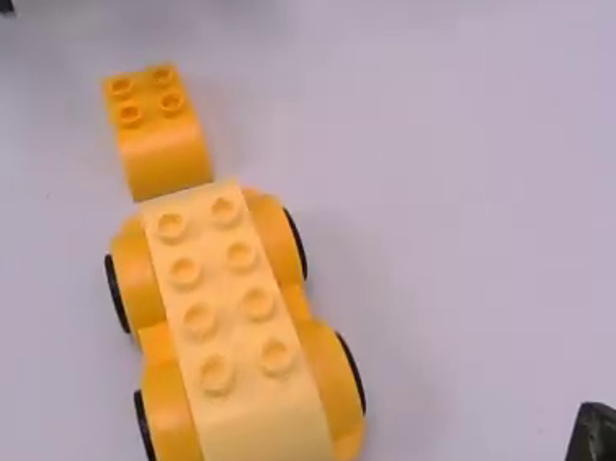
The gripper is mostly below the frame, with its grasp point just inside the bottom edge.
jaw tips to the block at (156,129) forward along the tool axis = 157mm
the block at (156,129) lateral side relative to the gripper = Left
